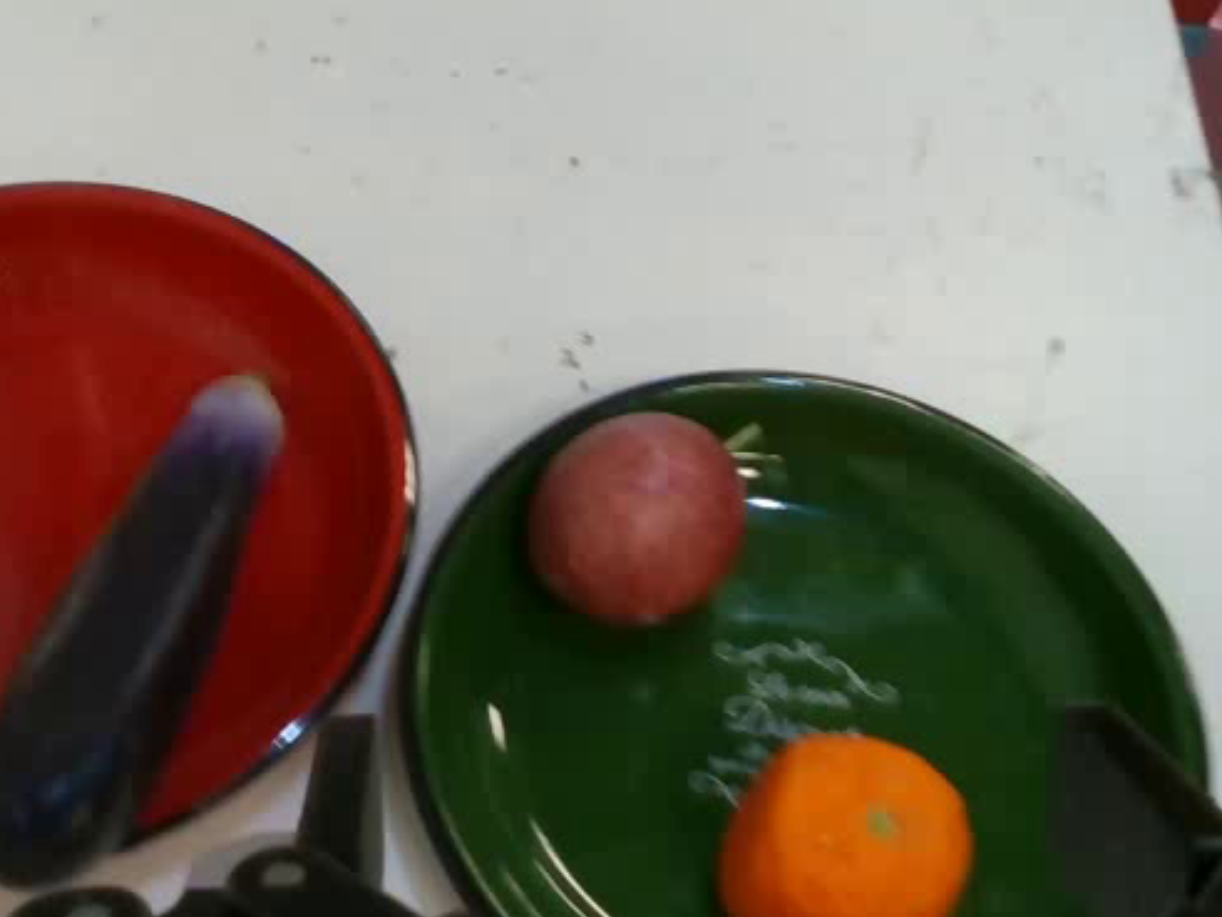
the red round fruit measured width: 2.4 inches
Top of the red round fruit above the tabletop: 2.2 inches
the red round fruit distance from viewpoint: 16.8 inches
